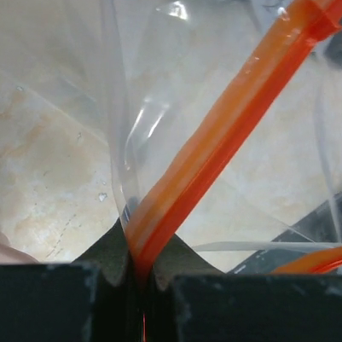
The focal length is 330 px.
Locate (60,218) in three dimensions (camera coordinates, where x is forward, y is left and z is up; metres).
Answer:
(0.320, 0.109, -0.047)

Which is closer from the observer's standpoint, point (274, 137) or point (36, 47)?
point (36, 47)

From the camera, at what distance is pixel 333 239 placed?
0.52 metres

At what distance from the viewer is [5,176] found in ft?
0.96

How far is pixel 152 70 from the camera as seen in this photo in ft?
1.14

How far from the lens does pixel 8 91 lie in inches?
11.19

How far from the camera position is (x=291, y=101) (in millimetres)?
442

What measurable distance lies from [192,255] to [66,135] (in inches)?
10.08

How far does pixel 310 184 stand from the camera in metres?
0.47

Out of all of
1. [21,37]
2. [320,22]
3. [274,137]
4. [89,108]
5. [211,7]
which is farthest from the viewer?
[274,137]

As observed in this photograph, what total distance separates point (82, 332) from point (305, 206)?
0.49 m

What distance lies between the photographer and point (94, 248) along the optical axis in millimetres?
91

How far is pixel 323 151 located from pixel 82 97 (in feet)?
1.12

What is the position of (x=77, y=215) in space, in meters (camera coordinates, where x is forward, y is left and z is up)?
(0.328, 0.094, -0.044)

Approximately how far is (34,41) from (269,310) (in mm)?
318

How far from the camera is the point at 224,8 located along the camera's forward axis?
0.37 m

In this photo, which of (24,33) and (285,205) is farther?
(285,205)
